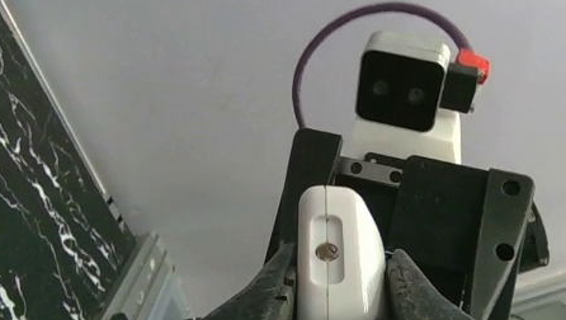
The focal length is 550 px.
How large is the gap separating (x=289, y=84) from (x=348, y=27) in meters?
0.108

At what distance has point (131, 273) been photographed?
2.423ft

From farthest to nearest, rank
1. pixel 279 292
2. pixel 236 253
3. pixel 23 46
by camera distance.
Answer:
pixel 236 253 > pixel 23 46 > pixel 279 292

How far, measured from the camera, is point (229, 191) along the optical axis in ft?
2.662

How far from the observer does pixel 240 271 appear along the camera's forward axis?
86.3cm

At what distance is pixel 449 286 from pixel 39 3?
666 mm

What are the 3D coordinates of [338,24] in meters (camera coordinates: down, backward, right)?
(-0.172, -0.710, 0.073)

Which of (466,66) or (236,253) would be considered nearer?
(466,66)

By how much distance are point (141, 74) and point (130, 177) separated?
15.0 centimetres

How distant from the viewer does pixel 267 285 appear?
112mm

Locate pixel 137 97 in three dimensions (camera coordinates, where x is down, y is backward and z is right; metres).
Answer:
(-0.082, -0.766, -0.190)

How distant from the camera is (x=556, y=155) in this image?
2.495 feet

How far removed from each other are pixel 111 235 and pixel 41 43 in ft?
0.852

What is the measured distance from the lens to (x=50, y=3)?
0.730m

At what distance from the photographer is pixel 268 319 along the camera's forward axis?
0.092 m

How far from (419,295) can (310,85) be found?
2.162 ft

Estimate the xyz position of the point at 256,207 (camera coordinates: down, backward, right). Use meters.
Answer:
(0.071, -0.819, -0.036)

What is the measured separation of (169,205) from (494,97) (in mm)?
489

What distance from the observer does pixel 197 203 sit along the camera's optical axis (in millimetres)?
821

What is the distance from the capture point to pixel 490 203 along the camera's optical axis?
0.231 metres

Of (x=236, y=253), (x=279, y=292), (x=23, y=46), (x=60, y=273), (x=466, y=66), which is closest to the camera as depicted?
(x=279, y=292)

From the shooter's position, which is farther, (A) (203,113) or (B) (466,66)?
(A) (203,113)

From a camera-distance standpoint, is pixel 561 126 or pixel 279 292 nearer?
pixel 279 292
